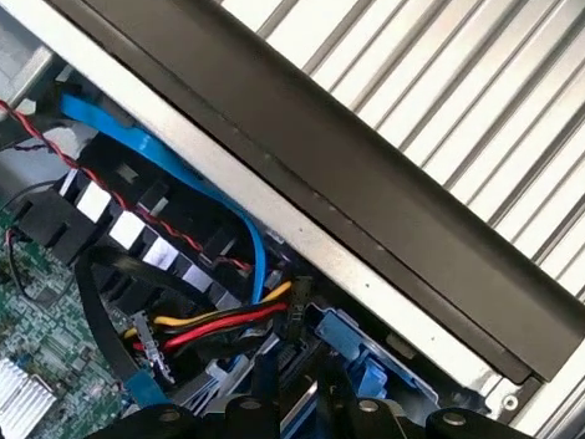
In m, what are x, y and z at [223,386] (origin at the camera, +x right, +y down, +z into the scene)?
(-0.031, 0.074, 0.212)

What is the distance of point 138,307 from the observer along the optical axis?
23.0 cm

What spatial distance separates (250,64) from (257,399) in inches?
4.10

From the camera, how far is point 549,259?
0.340m

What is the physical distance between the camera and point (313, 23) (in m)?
0.334

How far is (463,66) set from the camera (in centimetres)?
33.7

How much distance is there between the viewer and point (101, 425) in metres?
0.300

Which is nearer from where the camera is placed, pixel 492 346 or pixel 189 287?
pixel 492 346

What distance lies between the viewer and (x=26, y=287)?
29.9 cm

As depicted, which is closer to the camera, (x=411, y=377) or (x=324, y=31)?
(x=411, y=377)

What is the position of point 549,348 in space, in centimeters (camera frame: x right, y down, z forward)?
(8.3, 4.2, 16.2)

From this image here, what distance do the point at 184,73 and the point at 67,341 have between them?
218 millimetres

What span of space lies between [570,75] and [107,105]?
0.309 metres

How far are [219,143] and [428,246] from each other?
0.247 feet

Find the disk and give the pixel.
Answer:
(360, 369)

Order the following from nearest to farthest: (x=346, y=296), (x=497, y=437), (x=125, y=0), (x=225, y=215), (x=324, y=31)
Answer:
(x=497, y=437) < (x=125, y=0) < (x=346, y=296) < (x=225, y=215) < (x=324, y=31)

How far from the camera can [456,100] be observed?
0.337 m

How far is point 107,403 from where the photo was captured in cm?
30.1
